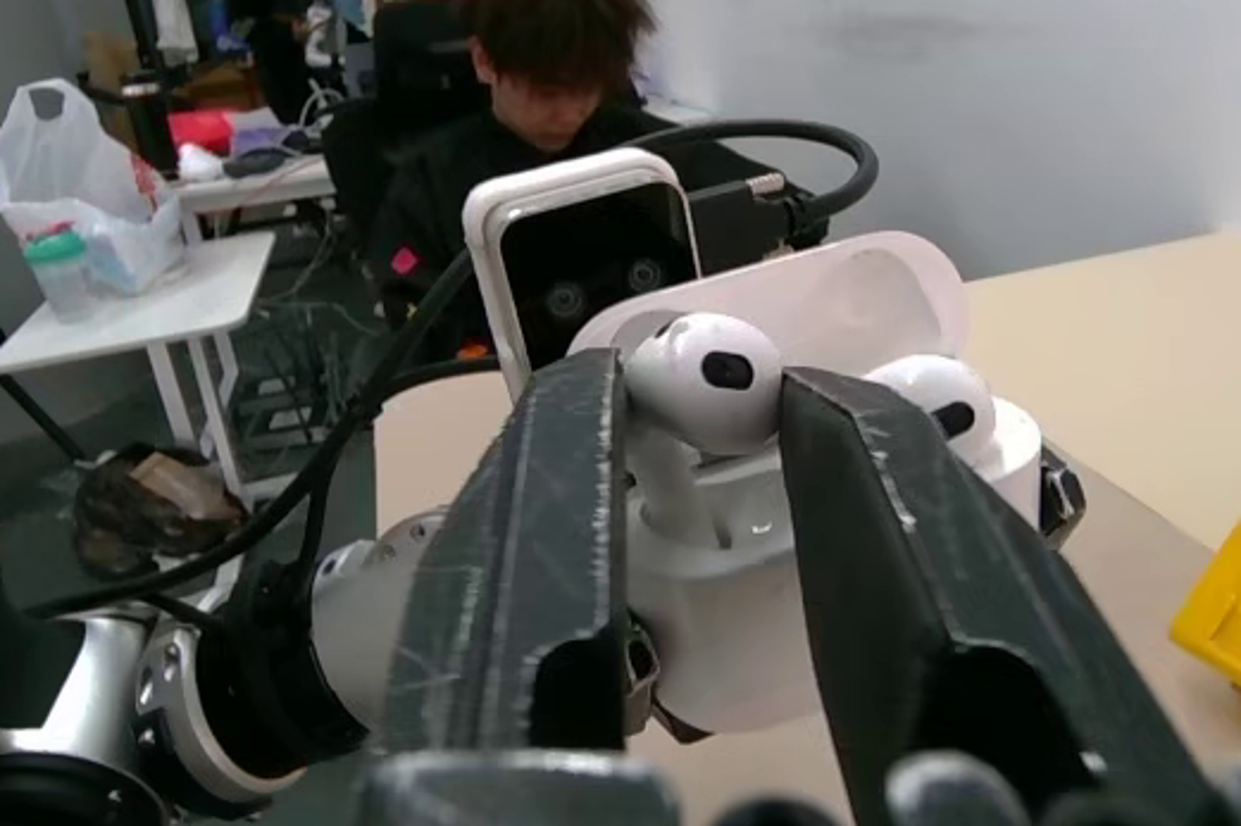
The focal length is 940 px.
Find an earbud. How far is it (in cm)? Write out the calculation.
Position in the image: (939, 384)
Endpoints: (904, 360), (994, 437)
Size in pixels = √((994 - 904)² + (437 - 360)²) = 118 px
True size ≈ 1.6 cm
Distance = focal length · true size / size in pixels = 940 · 1.6 / 118 = 12.7 cm
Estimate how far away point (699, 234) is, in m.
0.207
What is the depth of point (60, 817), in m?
0.248
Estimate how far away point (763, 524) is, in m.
0.130
